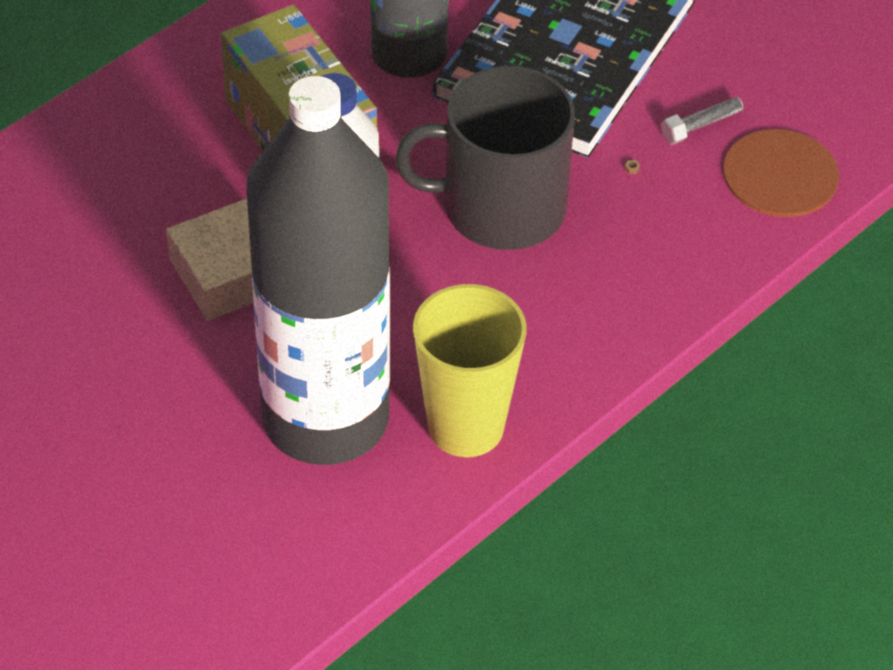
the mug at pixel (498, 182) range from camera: 1.7 m
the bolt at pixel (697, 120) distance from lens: 1.8 m
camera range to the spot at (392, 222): 1.8 m
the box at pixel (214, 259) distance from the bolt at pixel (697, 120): 0.4 m
